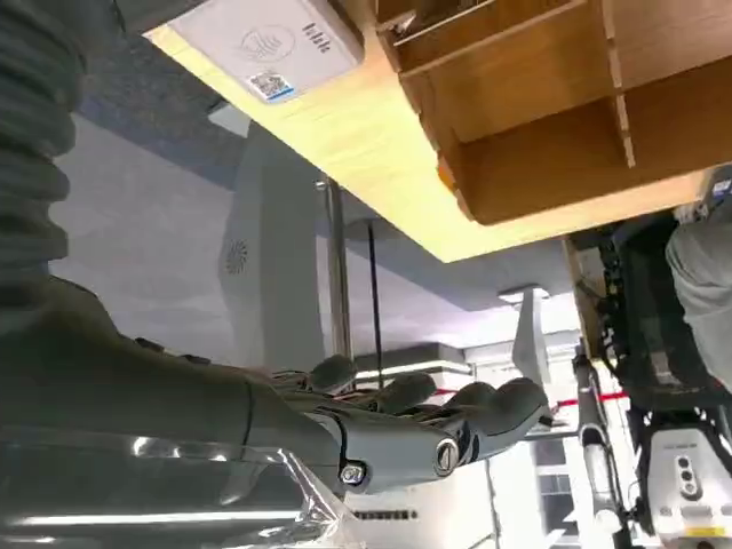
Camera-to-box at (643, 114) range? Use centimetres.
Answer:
around 27.6 cm
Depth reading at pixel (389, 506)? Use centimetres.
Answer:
around 477.0 cm
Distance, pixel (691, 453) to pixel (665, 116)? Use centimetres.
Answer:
around 170.3 cm
